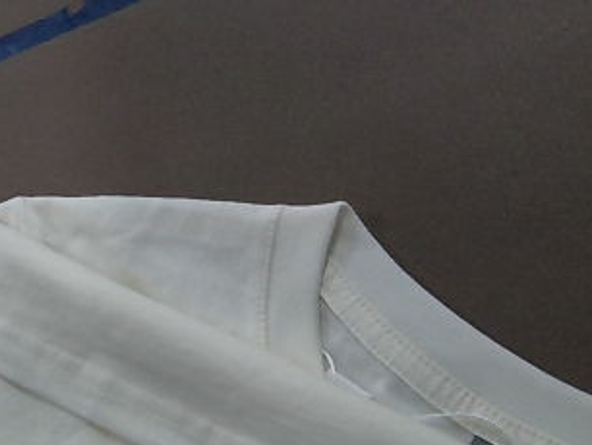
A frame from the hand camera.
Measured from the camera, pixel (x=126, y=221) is 33.5 centimetres away.
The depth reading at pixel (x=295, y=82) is 33.0 centimetres.
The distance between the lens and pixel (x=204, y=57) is 34.1 centimetres.
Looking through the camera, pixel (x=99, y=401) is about 32.7 centimetres away.
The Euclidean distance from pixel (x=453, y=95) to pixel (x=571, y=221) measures 5.7 centimetres.
